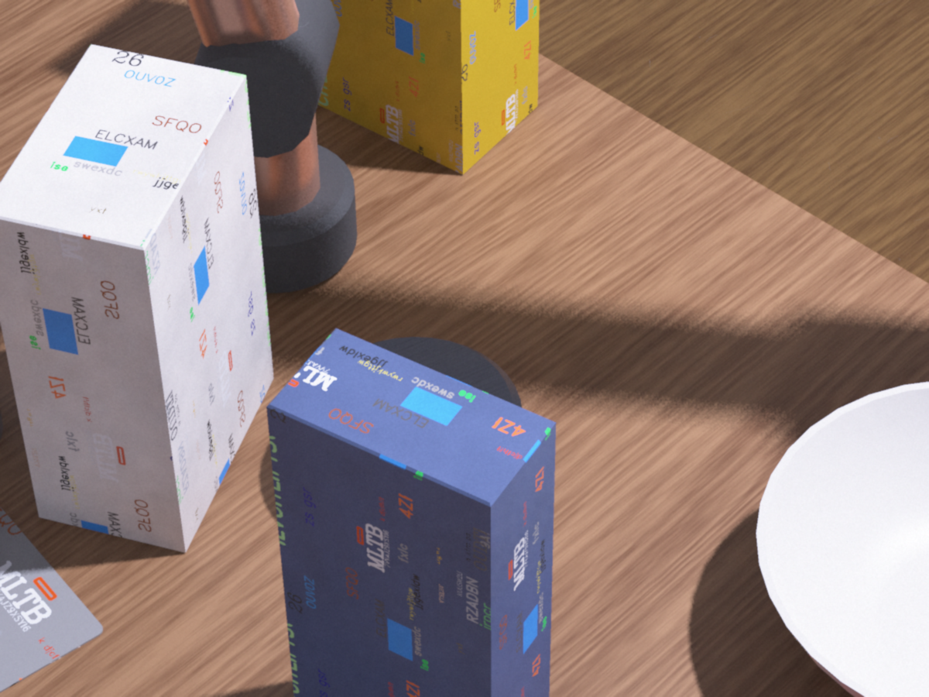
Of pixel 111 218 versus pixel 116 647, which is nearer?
pixel 111 218

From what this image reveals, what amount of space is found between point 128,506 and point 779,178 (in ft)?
4.353

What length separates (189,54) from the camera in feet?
3.886

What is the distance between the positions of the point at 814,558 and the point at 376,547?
214mm

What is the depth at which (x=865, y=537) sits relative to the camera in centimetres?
96.4

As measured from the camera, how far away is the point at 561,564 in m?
0.969

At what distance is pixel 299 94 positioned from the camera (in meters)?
0.994

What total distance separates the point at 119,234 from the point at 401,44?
265 millimetres

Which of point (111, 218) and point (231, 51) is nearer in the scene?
point (111, 218)

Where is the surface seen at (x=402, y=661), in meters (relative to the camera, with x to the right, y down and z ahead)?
(-0.021, 0.103, 0.838)

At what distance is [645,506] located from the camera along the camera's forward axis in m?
0.989

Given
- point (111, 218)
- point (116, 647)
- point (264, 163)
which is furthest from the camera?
point (264, 163)

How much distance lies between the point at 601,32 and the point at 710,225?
4.188ft

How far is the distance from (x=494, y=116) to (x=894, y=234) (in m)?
1.095

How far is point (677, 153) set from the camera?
1133 mm

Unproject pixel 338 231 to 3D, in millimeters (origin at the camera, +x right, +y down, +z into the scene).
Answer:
(-53, -49, 1062)

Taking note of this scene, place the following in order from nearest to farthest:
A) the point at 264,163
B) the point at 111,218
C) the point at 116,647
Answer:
the point at 111,218
the point at 116,647
the point at 264,163

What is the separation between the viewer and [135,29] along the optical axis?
3.931 feet

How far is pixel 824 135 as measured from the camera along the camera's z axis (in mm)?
2250

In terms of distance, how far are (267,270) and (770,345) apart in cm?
21.1

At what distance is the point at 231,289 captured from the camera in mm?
960

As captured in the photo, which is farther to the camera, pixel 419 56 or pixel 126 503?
pixel 419 56

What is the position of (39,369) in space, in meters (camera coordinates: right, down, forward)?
(-0.154, 0.008, 0.922)
